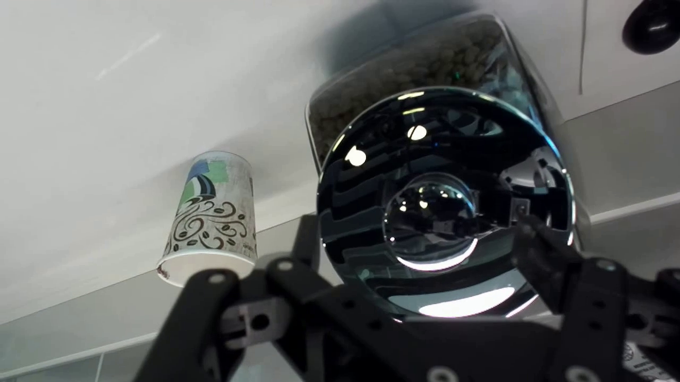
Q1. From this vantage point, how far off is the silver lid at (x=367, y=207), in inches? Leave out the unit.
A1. 8.1

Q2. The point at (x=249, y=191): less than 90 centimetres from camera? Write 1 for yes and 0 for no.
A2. 1

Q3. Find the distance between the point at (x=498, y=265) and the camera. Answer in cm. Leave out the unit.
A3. 19.3

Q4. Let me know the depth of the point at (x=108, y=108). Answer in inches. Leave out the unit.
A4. 12.7

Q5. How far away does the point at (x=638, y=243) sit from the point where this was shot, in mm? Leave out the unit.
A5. 323

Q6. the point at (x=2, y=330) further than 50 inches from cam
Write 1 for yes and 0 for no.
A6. 0

